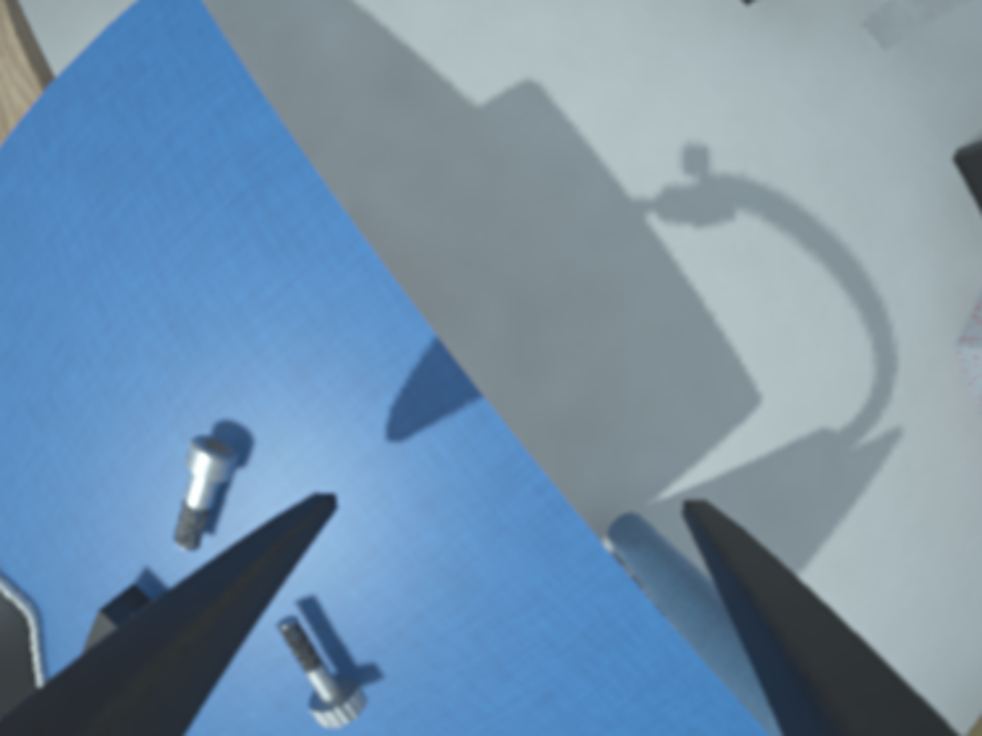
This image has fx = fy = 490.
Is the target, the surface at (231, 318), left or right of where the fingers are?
left
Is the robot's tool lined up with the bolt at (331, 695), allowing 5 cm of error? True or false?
false
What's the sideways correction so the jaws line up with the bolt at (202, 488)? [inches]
left: 4.3 in
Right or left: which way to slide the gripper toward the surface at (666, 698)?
right
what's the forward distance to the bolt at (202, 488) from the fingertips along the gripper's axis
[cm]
1.1 cm
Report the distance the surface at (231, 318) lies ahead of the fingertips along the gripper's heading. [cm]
3.6 cm
